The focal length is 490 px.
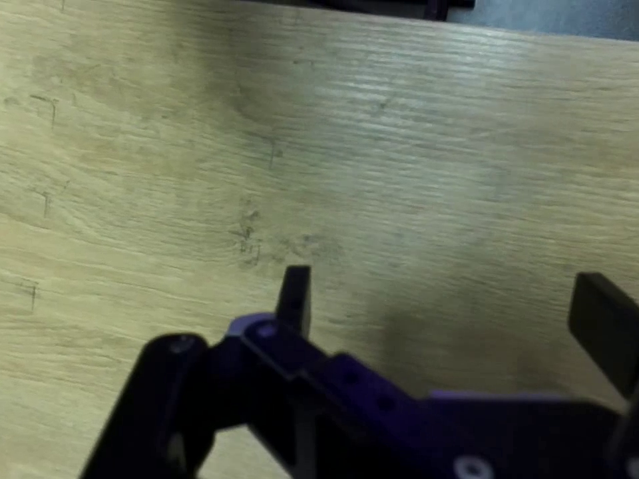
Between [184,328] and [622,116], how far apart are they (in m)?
0.267

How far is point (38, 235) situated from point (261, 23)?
199 mm

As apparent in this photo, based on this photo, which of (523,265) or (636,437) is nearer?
(636,437)

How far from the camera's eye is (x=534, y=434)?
85mm

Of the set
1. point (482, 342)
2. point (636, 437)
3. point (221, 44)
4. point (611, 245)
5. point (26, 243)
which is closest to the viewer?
point (636, 437)

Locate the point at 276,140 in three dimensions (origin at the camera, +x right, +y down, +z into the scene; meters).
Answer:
(-0.024, -0.056, 0.277)

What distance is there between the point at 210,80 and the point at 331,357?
229 mm

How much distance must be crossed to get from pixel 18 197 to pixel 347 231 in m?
0.221

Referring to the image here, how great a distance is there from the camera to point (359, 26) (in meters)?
0.260

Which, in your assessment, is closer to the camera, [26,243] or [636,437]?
[636,437]

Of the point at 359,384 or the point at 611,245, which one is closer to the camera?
the point at 359,384

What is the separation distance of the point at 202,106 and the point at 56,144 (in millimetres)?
104

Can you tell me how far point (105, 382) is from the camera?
32.3 centimetres

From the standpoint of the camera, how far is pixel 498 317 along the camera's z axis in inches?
10.03

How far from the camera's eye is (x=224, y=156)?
0.941 ft

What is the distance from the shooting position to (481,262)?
25.4 cm

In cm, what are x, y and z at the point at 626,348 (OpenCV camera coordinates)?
(8.1, 2.9, 12.6)

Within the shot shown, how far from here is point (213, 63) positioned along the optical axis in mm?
283

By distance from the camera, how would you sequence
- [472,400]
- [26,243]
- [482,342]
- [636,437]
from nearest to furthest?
[636,437] < [472,400] < [482,342] < [26,243]

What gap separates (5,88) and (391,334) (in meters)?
0.289

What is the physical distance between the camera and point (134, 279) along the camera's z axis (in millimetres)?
310

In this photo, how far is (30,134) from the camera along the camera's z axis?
12.64 inches

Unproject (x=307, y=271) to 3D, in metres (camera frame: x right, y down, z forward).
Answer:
(-0.004, 0.010, 0.151)
